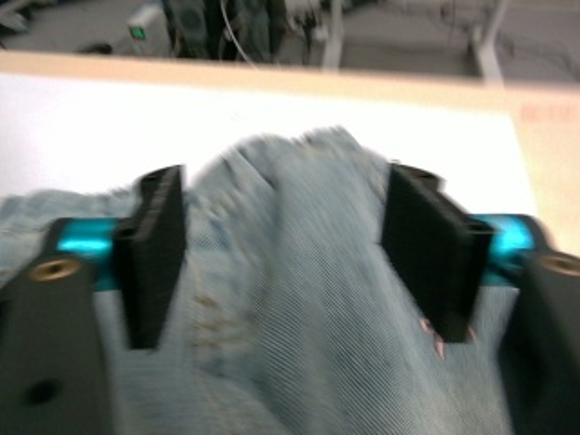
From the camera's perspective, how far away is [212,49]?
1.467 meters

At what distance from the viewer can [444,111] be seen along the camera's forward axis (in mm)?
323

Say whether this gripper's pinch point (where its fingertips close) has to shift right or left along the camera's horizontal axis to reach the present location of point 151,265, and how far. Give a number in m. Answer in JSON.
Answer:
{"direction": "left", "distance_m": 0.027}

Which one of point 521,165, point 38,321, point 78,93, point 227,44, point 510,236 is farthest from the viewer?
point 227,44

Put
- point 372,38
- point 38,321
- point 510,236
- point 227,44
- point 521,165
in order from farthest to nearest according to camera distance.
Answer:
1. point 372,38
2. point 227,44
3. point 521,165
4. point 510,236
5. point 38,321

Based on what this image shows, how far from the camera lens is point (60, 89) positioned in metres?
0.351

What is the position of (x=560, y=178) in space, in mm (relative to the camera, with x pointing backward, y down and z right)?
(-288, -27, 185)

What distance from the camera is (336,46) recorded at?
1612 millimetres

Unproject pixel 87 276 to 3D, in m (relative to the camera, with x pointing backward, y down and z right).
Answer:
(-0.067, 0.011, -0.036)

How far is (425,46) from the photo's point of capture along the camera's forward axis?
176.7 centimetres

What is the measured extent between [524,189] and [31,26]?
264.4cm

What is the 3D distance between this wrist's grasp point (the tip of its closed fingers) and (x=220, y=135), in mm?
209

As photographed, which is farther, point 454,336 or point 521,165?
point 521,165

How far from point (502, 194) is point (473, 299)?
0.203 metres

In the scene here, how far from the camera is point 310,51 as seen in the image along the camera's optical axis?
1.754 meters

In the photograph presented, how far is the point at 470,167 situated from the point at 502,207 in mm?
38

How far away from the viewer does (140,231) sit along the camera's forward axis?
0.253ft

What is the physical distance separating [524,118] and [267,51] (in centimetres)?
145.6

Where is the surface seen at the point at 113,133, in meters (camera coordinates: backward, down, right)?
(-0.305, -0.068, -0.142)

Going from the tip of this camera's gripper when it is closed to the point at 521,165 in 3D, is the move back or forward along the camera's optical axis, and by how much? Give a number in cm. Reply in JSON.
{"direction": "forward", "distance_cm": 16.7}

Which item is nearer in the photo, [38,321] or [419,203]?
[38,321]

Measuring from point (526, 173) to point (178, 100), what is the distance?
0.903ft

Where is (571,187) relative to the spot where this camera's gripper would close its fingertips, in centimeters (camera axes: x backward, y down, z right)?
(-16.8, -2.6, 19.0)

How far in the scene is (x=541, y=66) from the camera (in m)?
1.619

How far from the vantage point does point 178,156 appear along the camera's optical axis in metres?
0.285

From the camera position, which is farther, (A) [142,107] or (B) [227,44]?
(B) [227,44]
